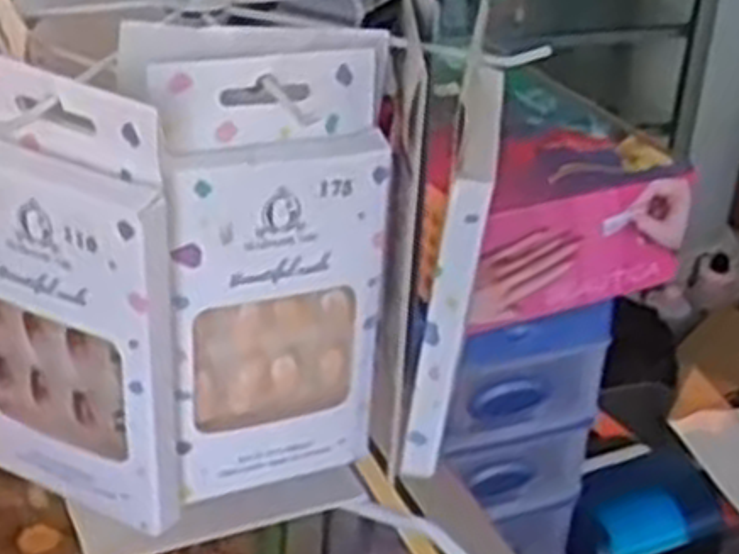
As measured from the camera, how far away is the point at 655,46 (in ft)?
7.701

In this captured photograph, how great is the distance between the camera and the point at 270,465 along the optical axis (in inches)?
16.54

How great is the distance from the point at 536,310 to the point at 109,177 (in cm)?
33.0

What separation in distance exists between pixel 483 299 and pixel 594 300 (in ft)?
0.270

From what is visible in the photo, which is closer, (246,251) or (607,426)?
(246,251)

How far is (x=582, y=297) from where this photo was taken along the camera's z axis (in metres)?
0.650

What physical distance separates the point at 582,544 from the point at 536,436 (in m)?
0.098

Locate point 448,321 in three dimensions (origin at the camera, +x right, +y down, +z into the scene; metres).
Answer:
(0.024, 0.014, 0.393)

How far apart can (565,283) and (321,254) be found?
278 mm

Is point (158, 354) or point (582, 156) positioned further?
point (582, 156)

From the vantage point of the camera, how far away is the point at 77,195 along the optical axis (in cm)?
34.6

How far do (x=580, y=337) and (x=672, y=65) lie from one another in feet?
5.595

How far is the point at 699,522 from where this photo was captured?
2.685ft

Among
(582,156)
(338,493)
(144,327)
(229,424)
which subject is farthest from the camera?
(582,156)

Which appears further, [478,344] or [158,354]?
[478,344]

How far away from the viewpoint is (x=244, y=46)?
368 mm

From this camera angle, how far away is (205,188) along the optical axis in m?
0.359

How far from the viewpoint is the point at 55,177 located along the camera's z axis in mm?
349

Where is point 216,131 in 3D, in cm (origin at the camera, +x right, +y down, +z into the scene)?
(-4.3, -4.1, 36.6)

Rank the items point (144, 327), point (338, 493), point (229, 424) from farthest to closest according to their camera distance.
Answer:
point (338, 493), point (229, 424), point (144, 327)

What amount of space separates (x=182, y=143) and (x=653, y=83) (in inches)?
83.15

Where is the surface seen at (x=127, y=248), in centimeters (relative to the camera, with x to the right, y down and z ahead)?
(-6.4, -0.8, 34.7)

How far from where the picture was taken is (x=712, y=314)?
2461 millimetres
